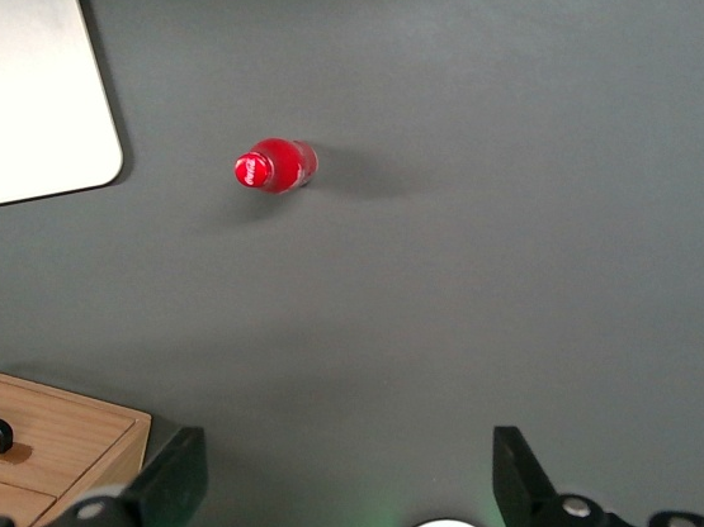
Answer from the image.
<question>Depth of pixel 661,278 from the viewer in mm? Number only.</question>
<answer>588</answer>
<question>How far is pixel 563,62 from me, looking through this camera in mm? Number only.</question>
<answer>540</answer>
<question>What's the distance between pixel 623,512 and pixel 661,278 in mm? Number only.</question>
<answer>342</answer>
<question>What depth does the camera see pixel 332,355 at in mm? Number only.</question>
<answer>628</answer>
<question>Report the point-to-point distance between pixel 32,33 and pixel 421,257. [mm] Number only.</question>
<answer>510</answer>
